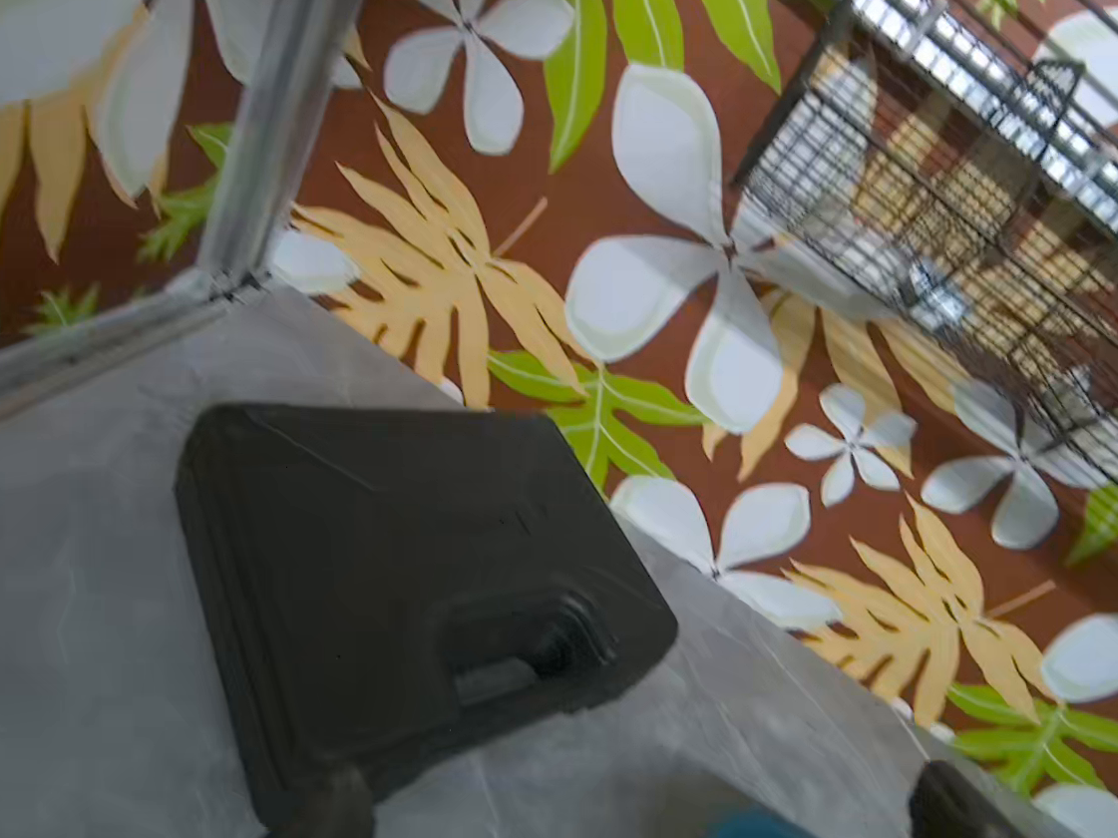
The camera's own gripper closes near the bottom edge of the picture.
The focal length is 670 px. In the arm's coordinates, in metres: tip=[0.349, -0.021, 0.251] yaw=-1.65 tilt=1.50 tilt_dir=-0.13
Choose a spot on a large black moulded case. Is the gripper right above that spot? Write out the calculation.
Large black moulded case: pixel (392, 581)
Spot straight below the gripper: below the picture
Offset right in the picture ≈ -0.021 m
Offset up in the picture ≈ 0.179 m
Picture right, in the arm's axes = (cos(yaw), sin(yaw)) = (cos(-1.65), sin(-1.65)) = (-0.079, -0.997)
Picture up, in the arm's axes = (-sin(yaw), cos(yaw)) = (0.997, -0.079)
Move = offset right × picture right + offset up × picture up = -0.021 × (-0.079, -0.997) + 0.179 × (0.997, -0.079) = (0.180, 0.007) m
Target = tip + move = (0.349, -0.021) + (0.180, 0.007) = (0.529, -0.014) m
Length of the move = √(0.180² + 0.007²) = 0.180 m
Lined up (within 0.02 m)? 0.180 ≥ 0.02, so no
